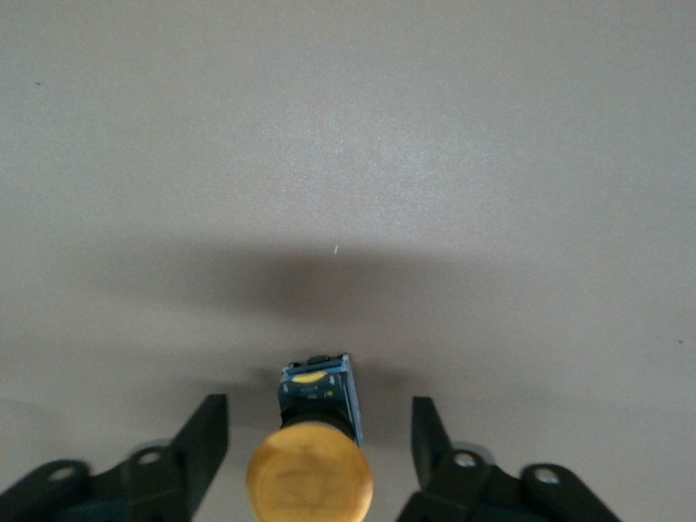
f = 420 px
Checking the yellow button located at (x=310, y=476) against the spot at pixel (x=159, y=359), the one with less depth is the yellow button located at (x=310, y=476).
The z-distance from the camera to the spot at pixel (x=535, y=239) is 0.195 metres.
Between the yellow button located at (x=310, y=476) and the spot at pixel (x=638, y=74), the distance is 0.215 metres.
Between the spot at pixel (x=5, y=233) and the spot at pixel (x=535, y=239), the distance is 0.245 metres.
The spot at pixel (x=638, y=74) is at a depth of 0.188 metres.
